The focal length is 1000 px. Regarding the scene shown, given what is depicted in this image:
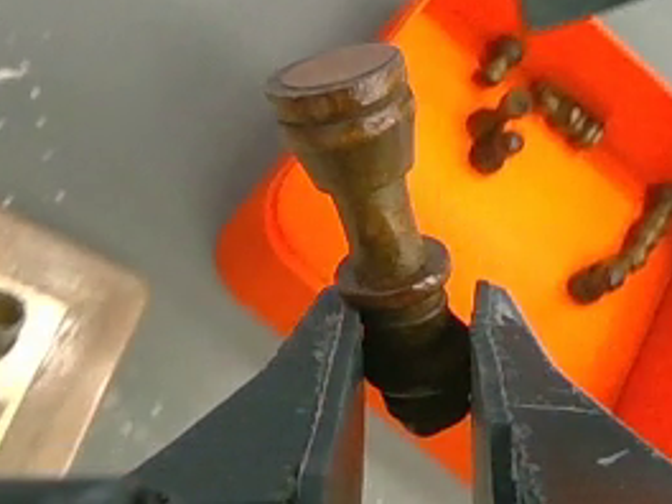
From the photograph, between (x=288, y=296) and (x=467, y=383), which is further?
(x=288, y=296)

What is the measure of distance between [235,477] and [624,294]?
403 mm

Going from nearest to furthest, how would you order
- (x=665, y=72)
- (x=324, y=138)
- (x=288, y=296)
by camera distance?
(x=324, y=138) → (x=288, y=296) → (x=665, y=72)

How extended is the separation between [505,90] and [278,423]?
1.278ft

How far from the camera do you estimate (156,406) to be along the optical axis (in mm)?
355

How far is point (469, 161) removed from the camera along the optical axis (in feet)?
1.454

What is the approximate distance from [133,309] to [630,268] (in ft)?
0.756

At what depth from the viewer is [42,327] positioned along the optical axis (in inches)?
12.64

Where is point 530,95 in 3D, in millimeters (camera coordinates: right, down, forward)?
(92, -74, 463)

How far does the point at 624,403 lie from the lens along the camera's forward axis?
17.07 inches

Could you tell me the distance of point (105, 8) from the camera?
39.1 cm

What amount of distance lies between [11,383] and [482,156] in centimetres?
22.1

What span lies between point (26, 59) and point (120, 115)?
0.039 meters

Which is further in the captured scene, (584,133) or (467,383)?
(584,133)

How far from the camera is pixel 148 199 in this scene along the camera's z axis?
0.376m

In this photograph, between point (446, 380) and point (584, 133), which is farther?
point (584, 133)

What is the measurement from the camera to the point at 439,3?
0.456 metres

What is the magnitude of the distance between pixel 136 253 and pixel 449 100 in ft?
0.537

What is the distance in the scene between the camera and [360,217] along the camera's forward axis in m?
0.124

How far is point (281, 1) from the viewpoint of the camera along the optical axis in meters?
0.428

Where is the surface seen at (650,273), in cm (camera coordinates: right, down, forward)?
(15.1, 1.0, 46.9)

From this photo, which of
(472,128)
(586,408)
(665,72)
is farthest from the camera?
(665,72)

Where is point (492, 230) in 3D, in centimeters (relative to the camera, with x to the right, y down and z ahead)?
(7.0, -1.0, 43.8)
